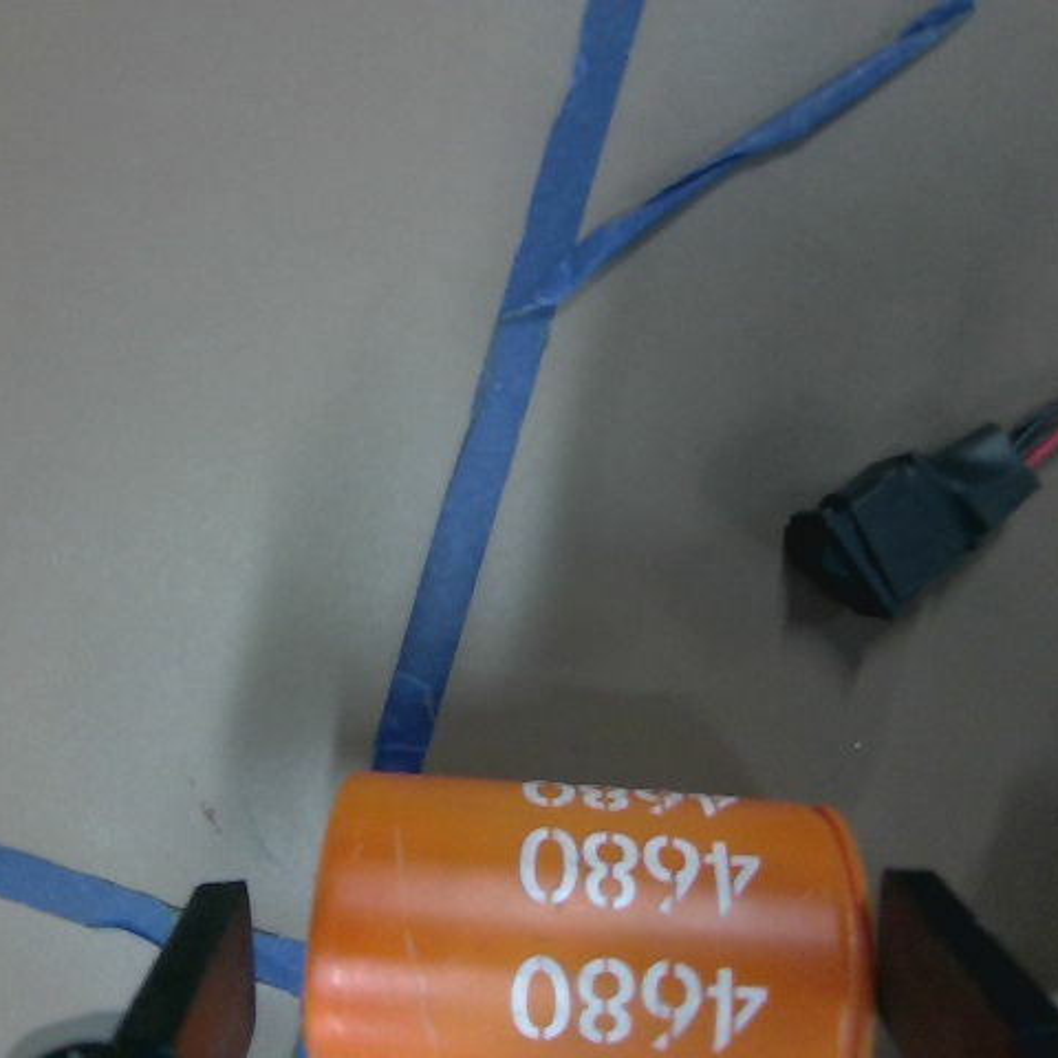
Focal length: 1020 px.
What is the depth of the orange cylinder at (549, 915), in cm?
14.2
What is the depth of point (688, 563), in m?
0.184
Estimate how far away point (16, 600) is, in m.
0.193
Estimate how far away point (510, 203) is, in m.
0.183
